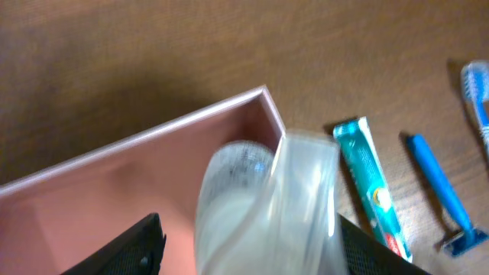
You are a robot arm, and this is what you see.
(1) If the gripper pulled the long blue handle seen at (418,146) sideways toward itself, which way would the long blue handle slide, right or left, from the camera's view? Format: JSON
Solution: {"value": "left"}
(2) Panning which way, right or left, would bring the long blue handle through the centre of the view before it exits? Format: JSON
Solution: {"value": "right"}
